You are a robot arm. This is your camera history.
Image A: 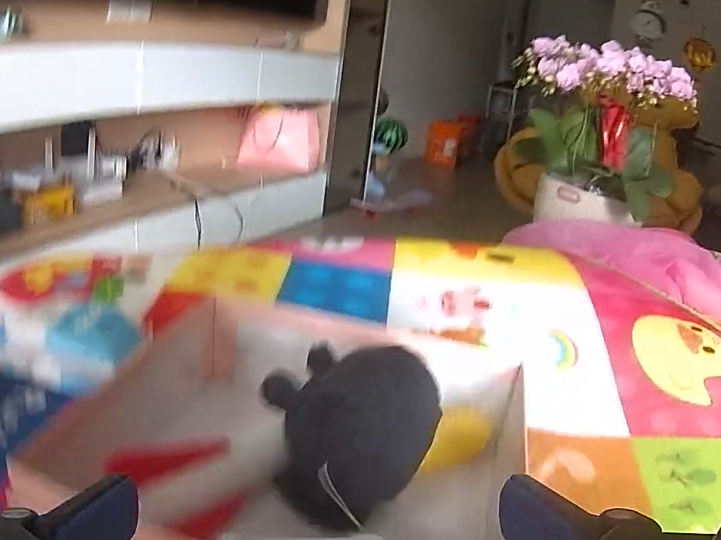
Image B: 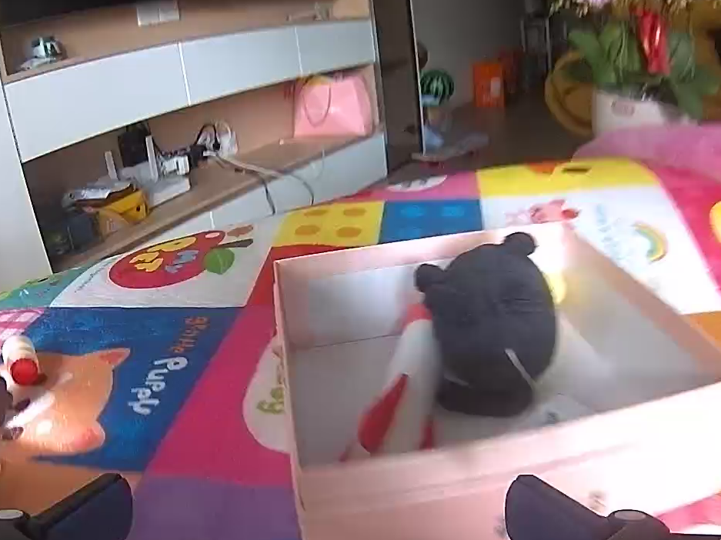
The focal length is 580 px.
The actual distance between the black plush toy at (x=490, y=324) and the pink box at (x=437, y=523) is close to 124 mm.
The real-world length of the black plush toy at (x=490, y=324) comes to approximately 94 mm.
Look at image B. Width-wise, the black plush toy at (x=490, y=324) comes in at 67 mm.
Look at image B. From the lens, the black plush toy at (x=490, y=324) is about 289 mm away.
